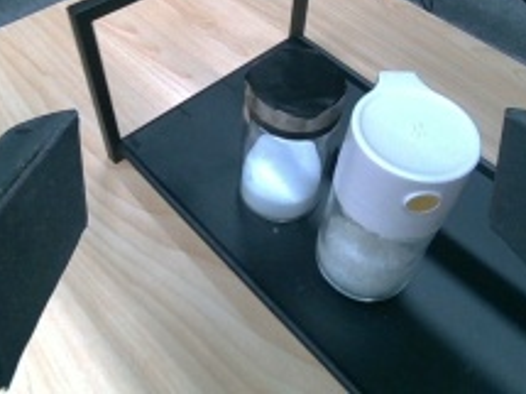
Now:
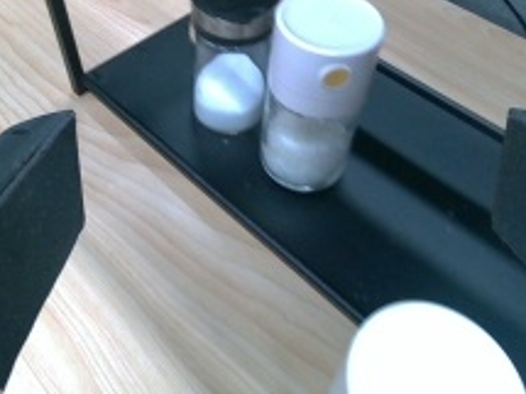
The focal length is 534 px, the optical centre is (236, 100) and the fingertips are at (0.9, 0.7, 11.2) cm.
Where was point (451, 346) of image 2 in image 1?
out of view
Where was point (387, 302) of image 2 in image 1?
out of view
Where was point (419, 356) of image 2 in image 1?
out of view
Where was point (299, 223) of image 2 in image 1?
[357, 338]
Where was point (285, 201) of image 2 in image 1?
[341, 309]
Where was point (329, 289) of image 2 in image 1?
out of view
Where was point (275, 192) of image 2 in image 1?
[330, 296]
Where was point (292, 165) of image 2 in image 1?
[354, 276]
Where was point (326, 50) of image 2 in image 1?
[414, 174]
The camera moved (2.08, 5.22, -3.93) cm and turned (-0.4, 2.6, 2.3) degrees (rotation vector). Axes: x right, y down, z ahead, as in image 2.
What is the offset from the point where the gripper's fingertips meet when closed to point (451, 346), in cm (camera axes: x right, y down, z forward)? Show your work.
Same point in image 1: out of view, so can't triangulate
Estimated depth ≈ 18.5 cm
Right of the camera = (x - centre x) * depth / focal length = (451 - 236) * 18.5 / 534 = 7.4 cm
Down from the camera = (y - centre y) * depth / focal length = (346 - 100) * 18.5 / 534 = 8.5 cm
Offset = (right, down, depth) - fingertips = (7.4, 8.5, 18.5) - (0.9, 0.7, 11.2) = (6.5, 7.8, 7.3) cm
Between the fingers? no
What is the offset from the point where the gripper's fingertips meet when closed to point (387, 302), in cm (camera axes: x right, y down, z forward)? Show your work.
Same point in image 1: out of view, so can't triangulate
Estimated depth ≈ 31.2 cm
Right of the camera = (x - centre x) * depth / focal length = (387 - 236) * 31.2 / 534 = 8.8 cm
Down from the camera = (y - centre y) * depth / focal length = (302 - 100) * 31.2 / 534 = 11.8 cm
Offset = (right, down, depth) - fingertips = (8.8, 11.8, 31.2) - (0.9, 0.7, 11.2) = (7.9, 11.1, 20.0) cm
Between the fingers? no
